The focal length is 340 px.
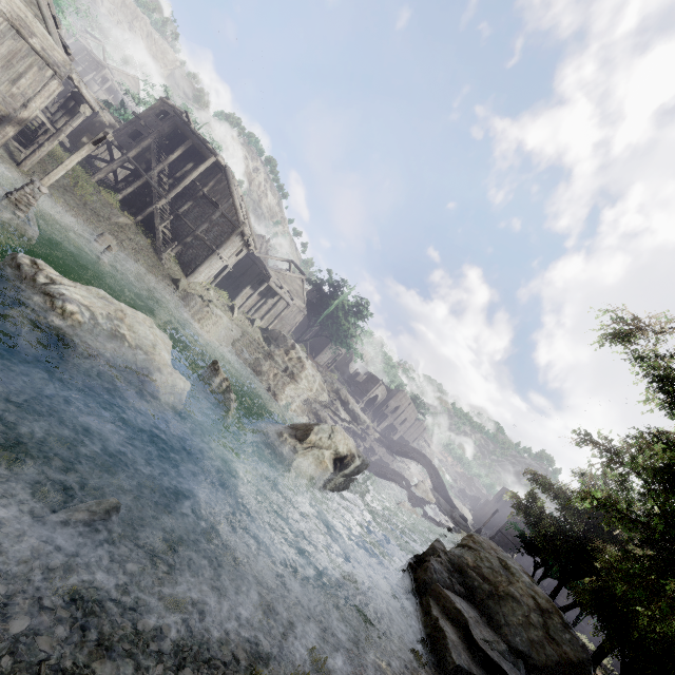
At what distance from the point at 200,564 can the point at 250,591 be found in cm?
128

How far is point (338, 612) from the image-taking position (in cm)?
919

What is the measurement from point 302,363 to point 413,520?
18212mm

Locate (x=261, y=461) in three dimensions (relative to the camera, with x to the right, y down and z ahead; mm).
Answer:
(-3660, 5932, 16156)

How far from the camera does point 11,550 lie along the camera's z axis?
15.1 feet

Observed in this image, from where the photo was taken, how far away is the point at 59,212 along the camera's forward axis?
62.4ft

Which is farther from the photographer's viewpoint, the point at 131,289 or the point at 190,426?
the point at 131,289

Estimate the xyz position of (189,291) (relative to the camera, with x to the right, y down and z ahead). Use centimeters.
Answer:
(-1229, -380, 2798)

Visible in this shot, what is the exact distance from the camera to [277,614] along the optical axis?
723 cm

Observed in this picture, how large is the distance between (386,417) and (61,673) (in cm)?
6881

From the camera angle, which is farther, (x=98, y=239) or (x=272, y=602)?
(x=98, y=239)

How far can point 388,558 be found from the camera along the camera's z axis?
54.8 feet

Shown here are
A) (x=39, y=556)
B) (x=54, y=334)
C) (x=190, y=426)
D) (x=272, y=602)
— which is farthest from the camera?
(x=190, y=426)

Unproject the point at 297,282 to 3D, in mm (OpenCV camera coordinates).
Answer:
(-4904, -6865, 41844)

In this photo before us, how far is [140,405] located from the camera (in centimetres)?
1123

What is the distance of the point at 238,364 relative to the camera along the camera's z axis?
27.0 meters

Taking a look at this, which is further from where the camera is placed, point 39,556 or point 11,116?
point 11,116

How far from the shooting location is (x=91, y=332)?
10.2 metres

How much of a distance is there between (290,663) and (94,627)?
142 inches

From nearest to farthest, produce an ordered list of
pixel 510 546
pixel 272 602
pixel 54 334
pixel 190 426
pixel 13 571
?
1. pixel 13 571
2. pixel 272 602
3. pixel 54 334
4. pixel 190 426
5. pixel 510 546

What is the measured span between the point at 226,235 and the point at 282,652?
28.9 m

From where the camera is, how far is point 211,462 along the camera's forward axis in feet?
40.3

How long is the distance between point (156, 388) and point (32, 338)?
3.76m
